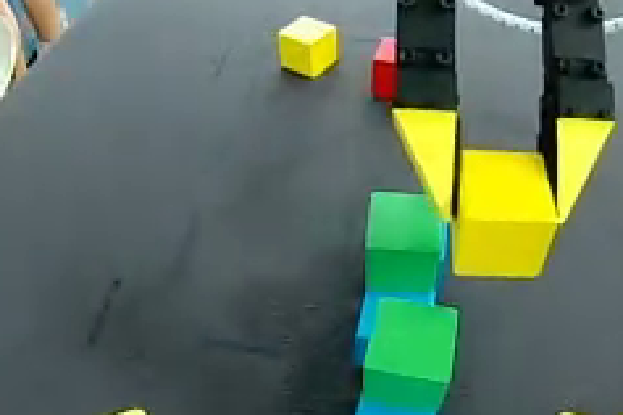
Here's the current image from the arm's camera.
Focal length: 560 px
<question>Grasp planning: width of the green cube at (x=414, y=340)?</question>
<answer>approx. 0.030 metres</answer>
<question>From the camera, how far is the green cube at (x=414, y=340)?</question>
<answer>approx. 0.194 metres</answer>
